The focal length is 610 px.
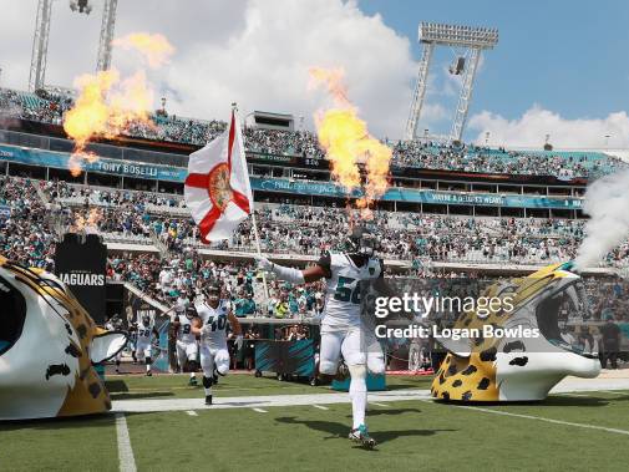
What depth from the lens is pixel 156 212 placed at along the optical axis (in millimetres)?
42425

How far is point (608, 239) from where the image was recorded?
10.2 m

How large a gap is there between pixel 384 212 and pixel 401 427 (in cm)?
4704

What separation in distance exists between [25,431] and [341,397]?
557 cm

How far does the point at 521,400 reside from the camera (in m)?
9.33

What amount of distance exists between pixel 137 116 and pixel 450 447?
163 ft

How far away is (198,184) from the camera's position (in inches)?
510

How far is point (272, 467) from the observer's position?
4909mm

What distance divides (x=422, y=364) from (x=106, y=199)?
2879 cm

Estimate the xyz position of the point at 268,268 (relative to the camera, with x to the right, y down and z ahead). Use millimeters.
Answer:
(-493, 345, 6521)

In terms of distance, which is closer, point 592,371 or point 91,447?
point 91,447

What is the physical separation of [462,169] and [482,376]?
5297cm

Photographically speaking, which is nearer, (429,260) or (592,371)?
(592,371)

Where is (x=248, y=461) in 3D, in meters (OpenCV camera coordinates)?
(-0.56, 1.91, 5.16)

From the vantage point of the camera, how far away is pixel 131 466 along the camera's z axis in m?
4.93

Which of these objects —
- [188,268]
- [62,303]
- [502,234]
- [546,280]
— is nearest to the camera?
[62,303]

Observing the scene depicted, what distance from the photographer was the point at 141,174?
46376 mm

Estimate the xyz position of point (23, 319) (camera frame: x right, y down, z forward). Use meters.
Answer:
(-3.45, 0.99, 7.13)

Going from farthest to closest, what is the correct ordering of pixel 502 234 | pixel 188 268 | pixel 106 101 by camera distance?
pixel 502 234 → pixel 188 268 → pixel 106 101

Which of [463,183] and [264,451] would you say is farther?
[463,183]

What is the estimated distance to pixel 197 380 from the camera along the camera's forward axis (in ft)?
50.3

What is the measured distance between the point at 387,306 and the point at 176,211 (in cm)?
3451

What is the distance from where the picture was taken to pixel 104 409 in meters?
8.03
